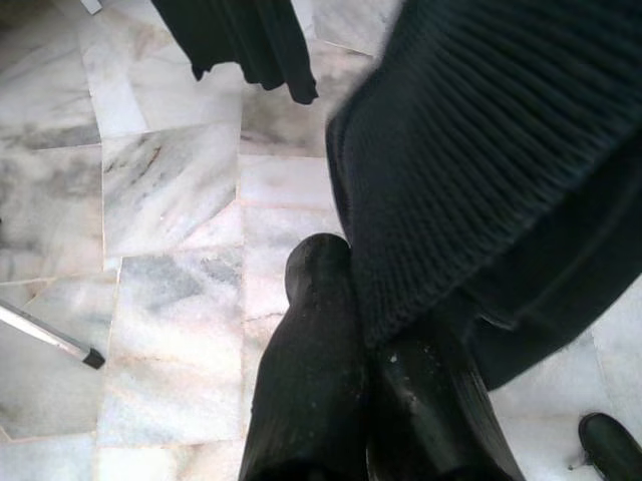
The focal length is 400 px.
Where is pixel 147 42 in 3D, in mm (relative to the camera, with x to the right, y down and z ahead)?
(-439, -509, 1010)

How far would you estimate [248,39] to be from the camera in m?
0.67

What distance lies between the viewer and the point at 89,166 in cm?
88.6

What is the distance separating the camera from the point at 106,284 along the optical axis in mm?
775

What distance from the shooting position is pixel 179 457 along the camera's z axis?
64.9 centimetres

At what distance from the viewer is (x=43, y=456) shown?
68.3 centimetres

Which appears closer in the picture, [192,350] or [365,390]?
[365,390]

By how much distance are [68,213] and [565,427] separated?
3.244 feet

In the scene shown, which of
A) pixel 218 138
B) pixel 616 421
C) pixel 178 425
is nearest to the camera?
pixel 616 421

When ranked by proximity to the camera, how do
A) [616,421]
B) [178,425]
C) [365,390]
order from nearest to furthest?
[365,390] < [616,421] < [178,425]

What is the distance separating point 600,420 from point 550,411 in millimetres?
62

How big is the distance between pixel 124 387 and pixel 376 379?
76.9 centimetres

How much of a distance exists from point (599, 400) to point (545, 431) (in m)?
0.09

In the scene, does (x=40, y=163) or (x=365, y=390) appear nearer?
(x=365, y=390)

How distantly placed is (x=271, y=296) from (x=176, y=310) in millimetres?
179

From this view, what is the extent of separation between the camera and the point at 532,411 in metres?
0.60

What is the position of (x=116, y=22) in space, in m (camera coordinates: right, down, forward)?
(-0.542, -0.587, 1.056)

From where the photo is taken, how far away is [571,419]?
1.912 feet

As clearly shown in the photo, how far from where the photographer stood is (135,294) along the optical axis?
2.488ft

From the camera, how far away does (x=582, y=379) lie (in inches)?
23.60

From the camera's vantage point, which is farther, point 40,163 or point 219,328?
point 40,163

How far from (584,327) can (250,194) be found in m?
0.72

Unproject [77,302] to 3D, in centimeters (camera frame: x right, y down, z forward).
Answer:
(-46.8, 11.4, 76.9)
